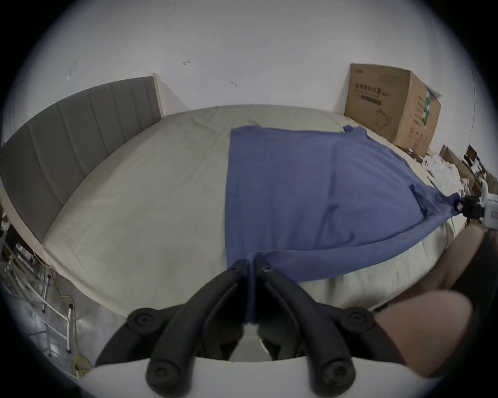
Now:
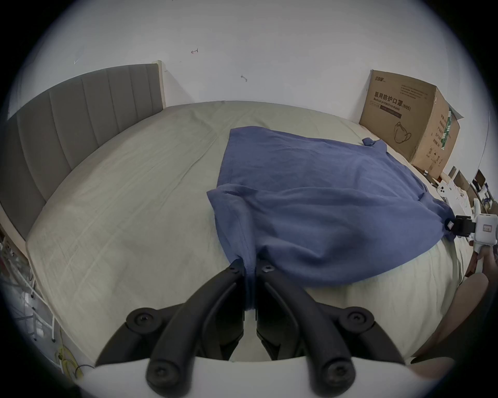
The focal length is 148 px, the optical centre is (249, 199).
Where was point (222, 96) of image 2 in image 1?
[215, 102]
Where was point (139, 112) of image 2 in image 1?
[141, 122]
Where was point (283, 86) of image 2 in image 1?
[269, 88]
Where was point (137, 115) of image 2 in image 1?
[140, 125]
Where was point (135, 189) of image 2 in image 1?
[164, 176]
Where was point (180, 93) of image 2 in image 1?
[175, 102]
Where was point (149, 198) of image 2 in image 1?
[179, 180]
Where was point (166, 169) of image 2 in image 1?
[187, 161]
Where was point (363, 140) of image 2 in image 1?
[344, 128]
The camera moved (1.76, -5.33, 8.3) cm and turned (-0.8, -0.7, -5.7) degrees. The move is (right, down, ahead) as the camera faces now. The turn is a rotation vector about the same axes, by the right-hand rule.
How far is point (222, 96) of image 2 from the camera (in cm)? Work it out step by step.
Same point in image 1: (215, 102)
Lens distortion: too large to triangulate
Estimated depth ≈ 83.1 cm
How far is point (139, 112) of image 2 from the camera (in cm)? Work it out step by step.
Same point in image 1: (141, 122)
Lens distortion: too large to triangulate
Estimated depth ≈ 57.8 cm
